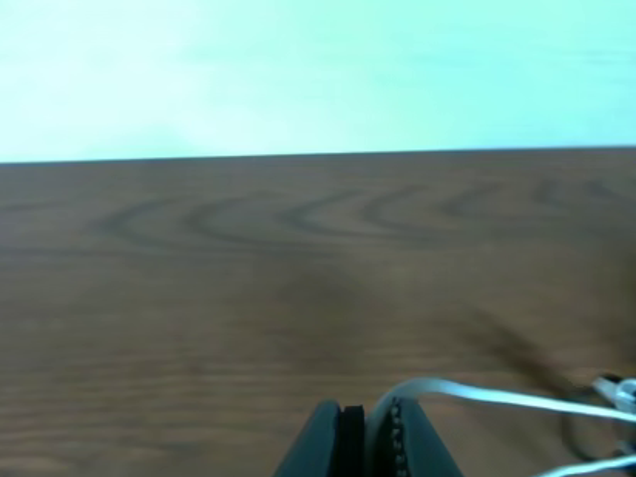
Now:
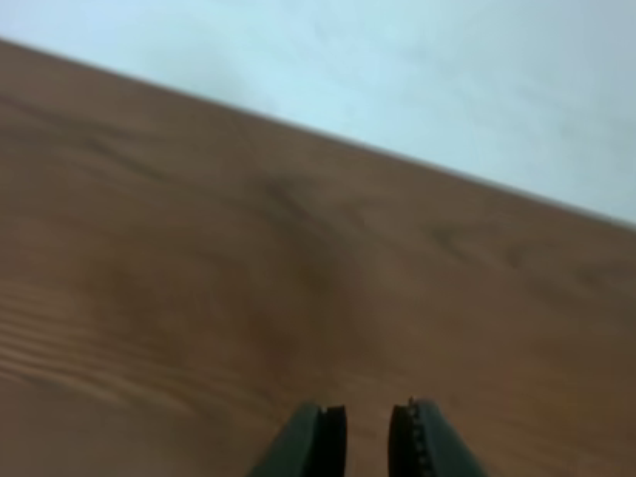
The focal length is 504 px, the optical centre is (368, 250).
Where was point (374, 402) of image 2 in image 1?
[254, 395]
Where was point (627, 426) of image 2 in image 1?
[516, 337]
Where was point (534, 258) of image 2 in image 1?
[393, 210]
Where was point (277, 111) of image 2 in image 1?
[99, 152]
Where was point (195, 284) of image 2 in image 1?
[45, 342]
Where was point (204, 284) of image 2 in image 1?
[55, 339]
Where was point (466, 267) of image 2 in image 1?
[326, 239]
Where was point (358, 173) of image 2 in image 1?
[198, 185]
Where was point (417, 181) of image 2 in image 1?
[260, 174]
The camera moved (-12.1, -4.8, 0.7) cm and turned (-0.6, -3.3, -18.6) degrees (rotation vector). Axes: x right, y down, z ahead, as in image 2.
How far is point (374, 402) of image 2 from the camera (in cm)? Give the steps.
Same point in image 1: (254, 395)
Lens distortion: small
Without the rotation = (254, 395) rotated by (0.6, 3.3, 18.6) degrees = (245, 349)
Parallax in x = 245 − 374 = -129 px
Pixels from centre = 245 − 368 = -123 px
Depth = (focal length × move right − pixels from centre × move ahead) ÷ parallax = (504 × (-12.1) − (-123) × 0.7) ÷ (-129) = (-6098.4 − (-86.1)) ÷ (-129) = -6012.3 ÷ (-129) = 46.6 cm
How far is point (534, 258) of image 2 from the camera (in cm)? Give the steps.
Same point in image 1: (393, 210)
Lens distortion: small
Without the rotation = (393, 210) rotated by (0.6, 3.3, 18.6) degrees = (434, 219)
Parallax in x = 434 − 534 = -100 px
Pixels from centre = 434 − 368 = 66 px
Depth = (focal length × move right − pixels from centre × move ahead) ÷ parallax = (504 × (-12.1) − 66 × 0.7) ÷ (-100) = (-6098.4 − 46.2) ÷ (-100) = -6144.6 ÷ (-100) = 61.4 cm
